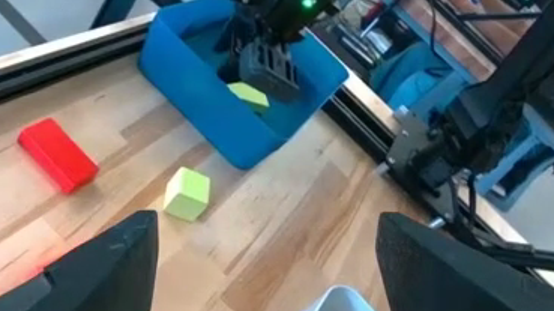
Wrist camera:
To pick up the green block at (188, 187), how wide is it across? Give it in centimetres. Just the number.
3.9

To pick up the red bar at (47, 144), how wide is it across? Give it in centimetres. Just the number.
3.1

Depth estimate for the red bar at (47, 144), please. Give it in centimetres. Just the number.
38.4

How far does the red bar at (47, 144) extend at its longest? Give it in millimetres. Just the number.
65

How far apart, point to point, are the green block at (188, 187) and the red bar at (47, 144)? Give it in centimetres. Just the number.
12.0

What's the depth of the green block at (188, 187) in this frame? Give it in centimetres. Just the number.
42.0

